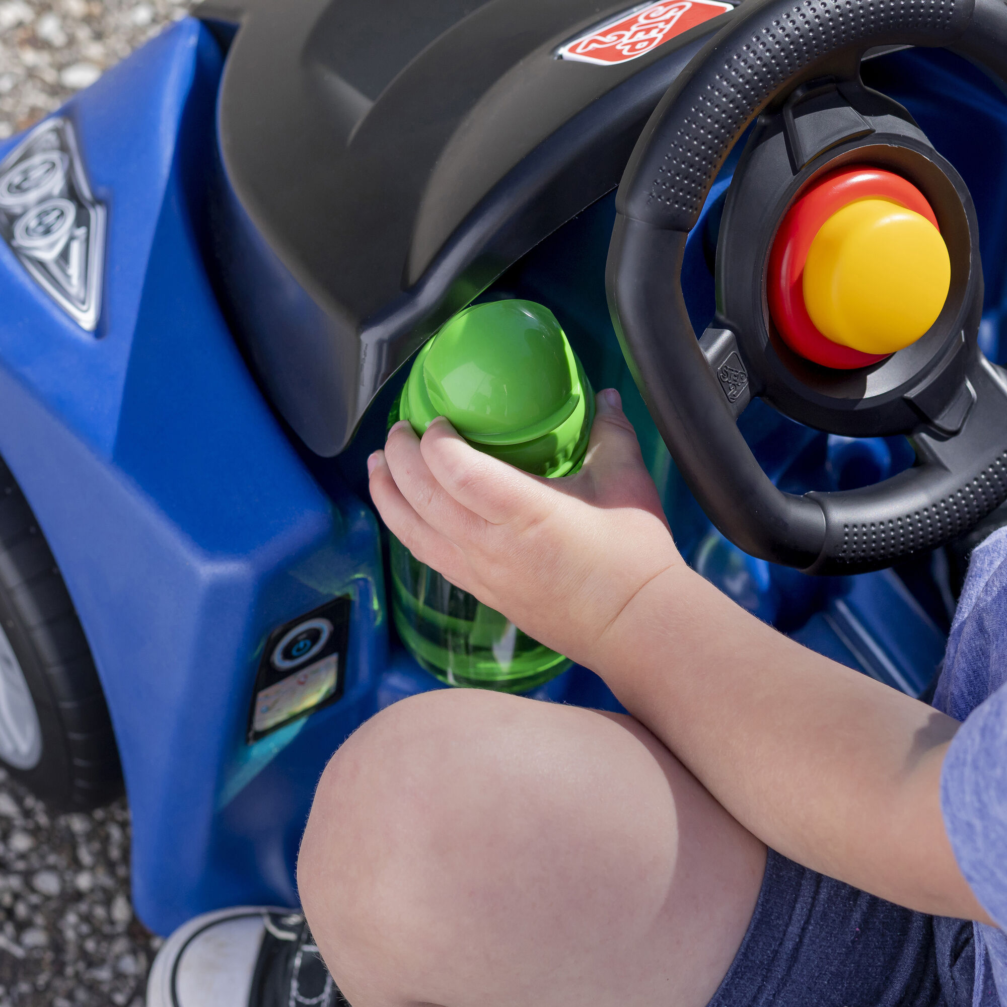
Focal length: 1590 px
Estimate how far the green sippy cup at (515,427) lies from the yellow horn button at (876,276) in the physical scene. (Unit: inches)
around 5.3 inches
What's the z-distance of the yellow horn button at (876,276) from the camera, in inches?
around 20.7 inches
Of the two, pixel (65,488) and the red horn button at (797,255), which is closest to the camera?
the red horn button at (797,255)
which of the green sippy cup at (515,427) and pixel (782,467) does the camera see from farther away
pixel (782,467)
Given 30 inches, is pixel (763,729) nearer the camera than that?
yep
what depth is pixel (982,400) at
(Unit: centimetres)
around 58.3 centimetres
